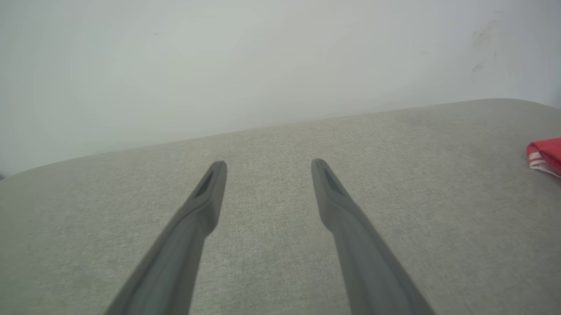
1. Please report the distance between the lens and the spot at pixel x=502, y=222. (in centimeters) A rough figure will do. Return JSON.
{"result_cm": 18}
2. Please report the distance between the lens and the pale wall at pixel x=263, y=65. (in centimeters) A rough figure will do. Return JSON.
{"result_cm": 52}
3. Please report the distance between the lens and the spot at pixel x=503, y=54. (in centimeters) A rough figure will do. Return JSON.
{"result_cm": 60}
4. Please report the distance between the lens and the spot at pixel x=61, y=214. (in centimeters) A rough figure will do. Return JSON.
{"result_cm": 23}
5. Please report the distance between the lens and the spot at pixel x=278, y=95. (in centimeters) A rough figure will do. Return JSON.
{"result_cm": 56}
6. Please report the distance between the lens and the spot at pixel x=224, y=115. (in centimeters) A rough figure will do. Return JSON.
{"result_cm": 56}
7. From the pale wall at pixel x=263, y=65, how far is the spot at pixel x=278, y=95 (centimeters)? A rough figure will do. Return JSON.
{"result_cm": 8}
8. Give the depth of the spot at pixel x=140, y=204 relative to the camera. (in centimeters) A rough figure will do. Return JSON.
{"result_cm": 23}
